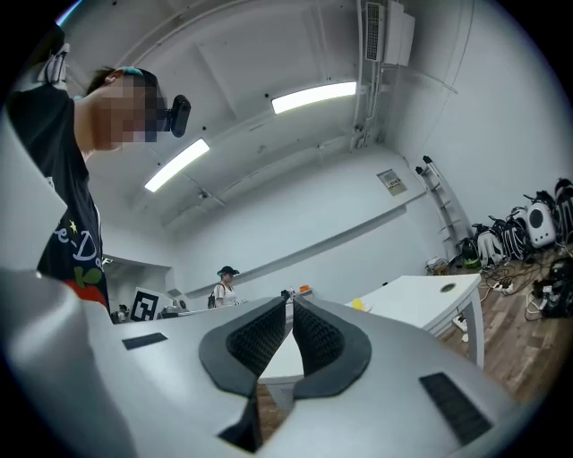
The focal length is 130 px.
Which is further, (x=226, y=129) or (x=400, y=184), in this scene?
(x=400, y=184)

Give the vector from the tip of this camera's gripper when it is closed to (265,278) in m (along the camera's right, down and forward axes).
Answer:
(-0.392, 0.827, 2.239)

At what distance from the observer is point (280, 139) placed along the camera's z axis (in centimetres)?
225.0

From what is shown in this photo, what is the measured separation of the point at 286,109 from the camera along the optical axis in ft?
4.500

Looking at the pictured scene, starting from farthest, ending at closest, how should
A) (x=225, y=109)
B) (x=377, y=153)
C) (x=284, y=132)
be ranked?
1. (x=377, y=153)
2. (x=284, y=132)
3. (x=225, y=109)

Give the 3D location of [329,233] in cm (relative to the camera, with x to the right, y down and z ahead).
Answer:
(71.2, 6.7, 222.2)

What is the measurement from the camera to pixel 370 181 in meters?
2.317

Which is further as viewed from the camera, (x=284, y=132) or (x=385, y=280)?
(x=284, y=132)

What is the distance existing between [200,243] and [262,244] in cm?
155.1

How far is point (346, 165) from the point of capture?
8.257 ft

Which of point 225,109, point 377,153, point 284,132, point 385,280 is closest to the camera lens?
point 225,109

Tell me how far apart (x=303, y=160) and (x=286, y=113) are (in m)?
0.990

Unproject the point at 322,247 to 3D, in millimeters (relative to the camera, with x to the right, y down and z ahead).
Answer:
(607, 301, 2286)

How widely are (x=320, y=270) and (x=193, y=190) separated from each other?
2966 millimetres

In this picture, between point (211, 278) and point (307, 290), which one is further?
point (211, 278)

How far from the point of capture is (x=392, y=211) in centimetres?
213.9

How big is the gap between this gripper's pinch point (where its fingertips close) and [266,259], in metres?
2.321

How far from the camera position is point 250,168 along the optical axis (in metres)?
2.445

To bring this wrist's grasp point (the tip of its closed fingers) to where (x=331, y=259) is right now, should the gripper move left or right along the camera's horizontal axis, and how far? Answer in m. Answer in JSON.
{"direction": "right", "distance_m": 0.748}

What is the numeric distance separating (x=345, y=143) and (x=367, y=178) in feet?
2.961

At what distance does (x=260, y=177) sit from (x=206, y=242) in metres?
1.843

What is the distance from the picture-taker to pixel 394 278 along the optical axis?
6.048 feet

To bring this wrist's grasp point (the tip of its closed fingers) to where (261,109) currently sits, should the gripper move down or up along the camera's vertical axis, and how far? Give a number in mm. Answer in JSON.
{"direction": "up", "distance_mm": 1868}

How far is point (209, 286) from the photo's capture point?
96.87 inches

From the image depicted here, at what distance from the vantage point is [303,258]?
230.3cm

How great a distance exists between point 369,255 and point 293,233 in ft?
4.482

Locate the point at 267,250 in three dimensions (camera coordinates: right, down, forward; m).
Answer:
(-0.365, 0.361, 2.393)
